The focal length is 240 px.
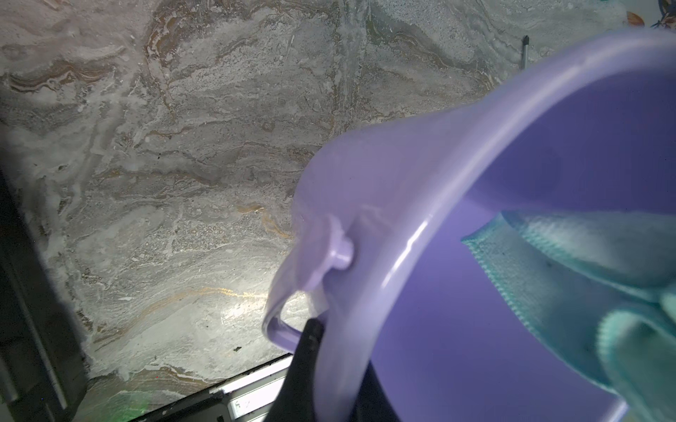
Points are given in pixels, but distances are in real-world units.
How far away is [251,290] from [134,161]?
0.17 metres

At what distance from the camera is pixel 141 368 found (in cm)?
23.5

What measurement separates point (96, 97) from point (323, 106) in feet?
0.71

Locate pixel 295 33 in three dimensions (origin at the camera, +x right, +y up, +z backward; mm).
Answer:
(-44, 177, -262)

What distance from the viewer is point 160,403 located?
0.24m

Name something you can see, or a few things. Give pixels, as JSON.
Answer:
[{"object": "handle", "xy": [272, 325]}]

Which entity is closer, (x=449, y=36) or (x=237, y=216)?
(x=237, y=216)

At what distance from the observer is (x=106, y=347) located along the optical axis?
0.23 m

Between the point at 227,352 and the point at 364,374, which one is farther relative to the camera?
the point at 227,352

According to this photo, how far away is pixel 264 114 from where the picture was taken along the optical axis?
0.841ft

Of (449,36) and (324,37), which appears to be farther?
(449,36)

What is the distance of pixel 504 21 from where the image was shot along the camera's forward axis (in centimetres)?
32.7

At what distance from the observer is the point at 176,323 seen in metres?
0.24

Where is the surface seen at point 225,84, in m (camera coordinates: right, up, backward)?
(-0.114, 0.116, -0.247)

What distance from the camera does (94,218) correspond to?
22.4 centimetres

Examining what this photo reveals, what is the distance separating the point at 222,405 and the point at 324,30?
0.40 m

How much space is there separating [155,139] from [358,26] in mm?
251

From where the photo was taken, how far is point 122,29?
222 millimetres
